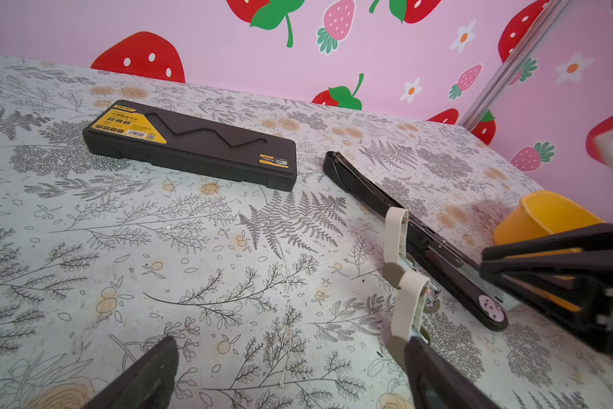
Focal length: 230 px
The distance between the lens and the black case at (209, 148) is 291 mm.
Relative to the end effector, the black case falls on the left.
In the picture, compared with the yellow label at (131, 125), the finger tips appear lower.
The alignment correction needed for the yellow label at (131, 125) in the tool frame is 192 mm to the left and 55 mm up.
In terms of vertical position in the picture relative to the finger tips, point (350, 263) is further up.
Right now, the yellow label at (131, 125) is 311 mm from the gripper tips.
